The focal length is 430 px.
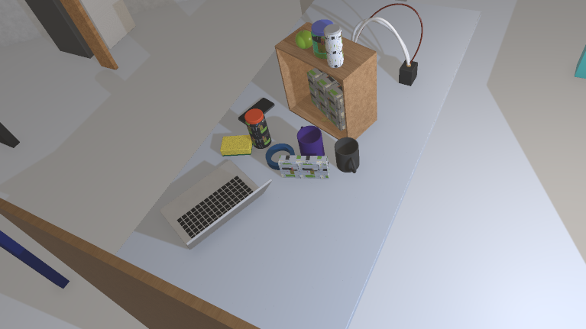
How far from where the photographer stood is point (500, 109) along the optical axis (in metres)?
2.453

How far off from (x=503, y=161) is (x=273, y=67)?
4.198ft

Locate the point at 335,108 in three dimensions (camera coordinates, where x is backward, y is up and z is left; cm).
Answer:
(-157.3, 20.3, -15.5)

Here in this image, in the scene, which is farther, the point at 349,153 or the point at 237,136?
the point at 237,136

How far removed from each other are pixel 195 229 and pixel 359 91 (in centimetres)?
72.2

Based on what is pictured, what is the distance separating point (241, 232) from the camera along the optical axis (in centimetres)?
144.2

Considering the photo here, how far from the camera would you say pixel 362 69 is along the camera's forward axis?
140.2 centimetres

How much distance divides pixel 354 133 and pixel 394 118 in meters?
0.183

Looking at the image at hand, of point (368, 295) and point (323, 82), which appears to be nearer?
point (323, 82)

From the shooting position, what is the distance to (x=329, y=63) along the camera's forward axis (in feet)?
4.552

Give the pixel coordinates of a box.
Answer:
(304, 166)

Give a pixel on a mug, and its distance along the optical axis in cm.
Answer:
(309, 137), 158.7 cm

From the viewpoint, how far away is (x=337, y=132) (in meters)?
1.642

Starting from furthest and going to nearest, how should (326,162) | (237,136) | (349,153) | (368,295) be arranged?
(368,295) > (237,136) > (349,153) > (326,162)

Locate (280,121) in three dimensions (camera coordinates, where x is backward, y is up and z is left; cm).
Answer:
(-173.3, 17.2, 4.9)

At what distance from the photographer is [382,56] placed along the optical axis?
1.884 m

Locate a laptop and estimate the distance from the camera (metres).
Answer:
(211, 203), 1.519 metres

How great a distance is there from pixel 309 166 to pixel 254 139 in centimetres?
25.8

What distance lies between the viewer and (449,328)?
5.831 feet

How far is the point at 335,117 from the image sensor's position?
162.6 cm
